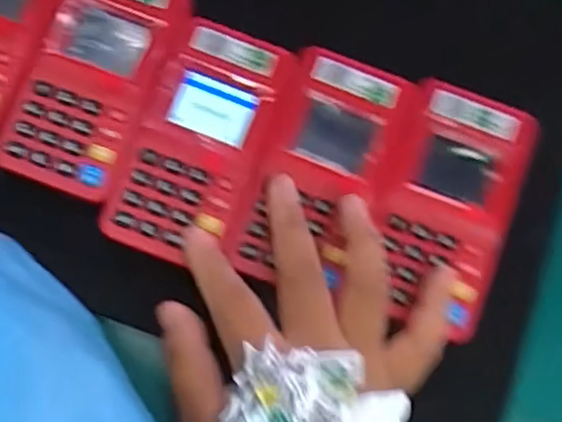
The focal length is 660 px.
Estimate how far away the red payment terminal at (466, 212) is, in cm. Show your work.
Edge pixels: (475, 93), (398, 321)
Real size: about 11.7 cm
Size in pixels = sqrt((475 - 398)^2 + (321 - 93)^2) = 241 px
Depth = focal length * real size / size in pixels = 660 * 11.7 / 241 = 32.0 cm
